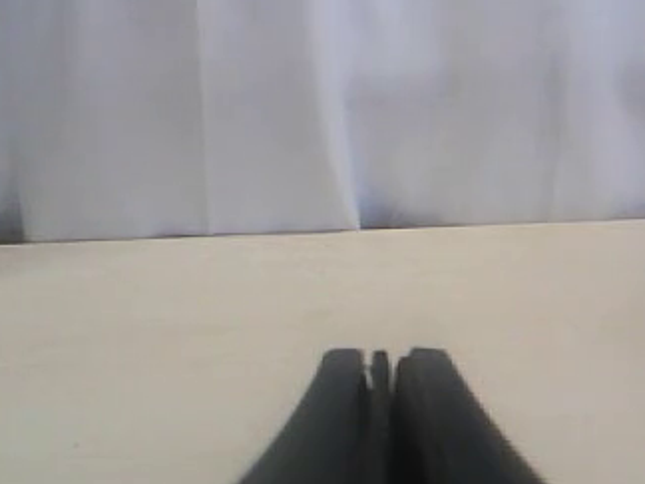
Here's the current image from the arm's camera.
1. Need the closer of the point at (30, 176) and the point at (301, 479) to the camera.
The point at (301, 479)
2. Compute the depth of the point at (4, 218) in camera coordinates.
73.0 centimeters
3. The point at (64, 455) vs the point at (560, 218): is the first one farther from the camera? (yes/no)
No
